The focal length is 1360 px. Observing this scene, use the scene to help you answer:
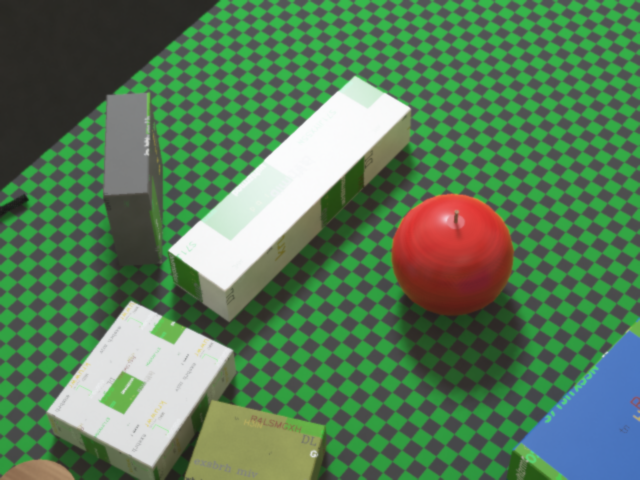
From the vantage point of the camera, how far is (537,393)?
829mm

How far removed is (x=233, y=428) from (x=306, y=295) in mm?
120

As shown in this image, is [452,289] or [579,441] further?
[452,289]

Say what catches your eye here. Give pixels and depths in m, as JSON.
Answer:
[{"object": "box", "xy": [289, 198], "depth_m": 0.874}]

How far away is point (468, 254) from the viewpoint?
81.1 cm

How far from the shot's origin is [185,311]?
869 mm

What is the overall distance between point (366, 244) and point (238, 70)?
0.18 meters

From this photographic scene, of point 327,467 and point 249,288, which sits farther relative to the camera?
point 249,288

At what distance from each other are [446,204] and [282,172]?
0.12 m

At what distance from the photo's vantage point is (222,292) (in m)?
0.84

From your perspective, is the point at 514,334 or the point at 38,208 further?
the point at 38,208

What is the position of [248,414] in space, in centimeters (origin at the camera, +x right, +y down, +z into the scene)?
(-4.2, 10.2, 79.4)

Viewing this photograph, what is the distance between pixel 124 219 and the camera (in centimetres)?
84.9

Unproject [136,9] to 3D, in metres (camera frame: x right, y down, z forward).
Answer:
(-0.188, -0.236, 1.396)

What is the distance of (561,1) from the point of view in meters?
1.02

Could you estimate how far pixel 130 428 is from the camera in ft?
2.59

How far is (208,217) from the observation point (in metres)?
0.87

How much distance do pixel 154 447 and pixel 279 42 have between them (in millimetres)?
351
